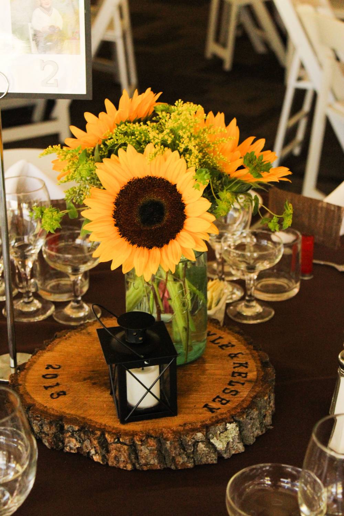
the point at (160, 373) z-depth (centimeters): 111.6
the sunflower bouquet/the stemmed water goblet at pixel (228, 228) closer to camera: sunflower bouquet
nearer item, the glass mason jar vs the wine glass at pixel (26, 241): glass mason jar
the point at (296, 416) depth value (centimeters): 117.6
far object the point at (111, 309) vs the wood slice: point at (111, 309)
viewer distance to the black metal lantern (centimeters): 110.6
